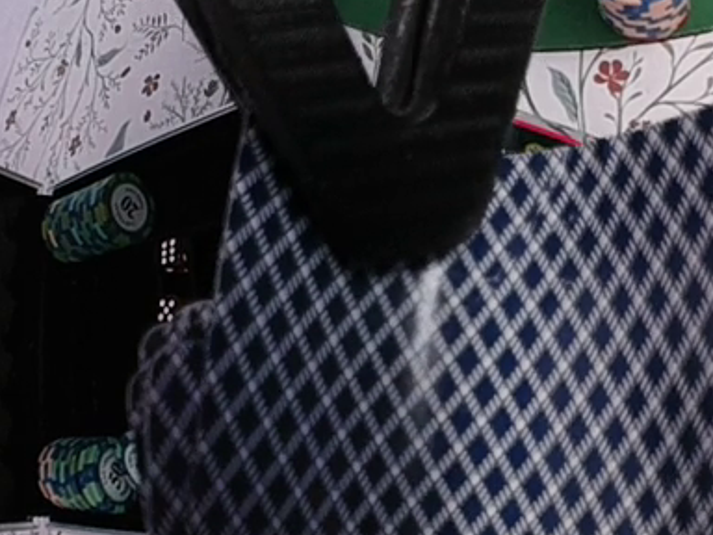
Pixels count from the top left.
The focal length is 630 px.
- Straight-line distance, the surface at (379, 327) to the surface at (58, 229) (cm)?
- 32.2 centimeters.
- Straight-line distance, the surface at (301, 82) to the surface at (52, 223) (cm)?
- 32.9 centimeters.
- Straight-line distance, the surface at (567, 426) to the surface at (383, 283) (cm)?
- 2.3 centimeters.
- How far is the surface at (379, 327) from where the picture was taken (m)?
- 0.063 meters.
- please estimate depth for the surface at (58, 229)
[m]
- 0.334 meters.
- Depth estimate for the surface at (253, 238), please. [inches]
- 2.5 inches.
